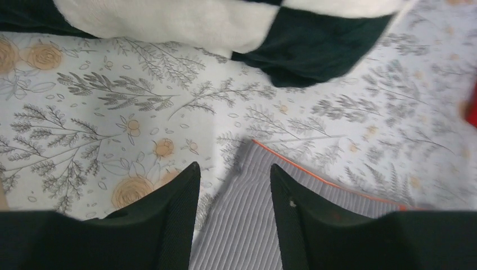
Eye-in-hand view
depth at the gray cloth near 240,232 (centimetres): 26.1
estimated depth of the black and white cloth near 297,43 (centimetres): 20.3
